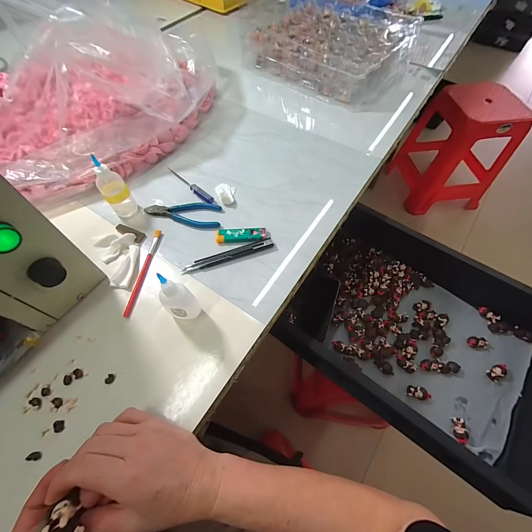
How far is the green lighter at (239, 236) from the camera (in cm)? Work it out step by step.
Opposite edges: (216, 237), (269, 234)
Real size parallel to the image plane ~ 8.5 cm
Apparent size = sqrt((269 - 216)**2 + (237 - 234)**2) = 53 px
Focal length ~ 270 px
Distance from the camera = focal length * real size / apparent size = 270 * 8.5 / 53 = 43.3 cm
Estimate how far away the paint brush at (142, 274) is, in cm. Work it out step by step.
Opposite edges: (159, 230), (125, 318)
Real size parallel to the image plane ~ 14.1 cm
Apparent size = sqrt((159 - 125)**2 + (318 - 230)**2) = 94 px
Distance from the camera = focal length * real size / apparent size = 270 * 14.1 / 94 = 40.5 cm
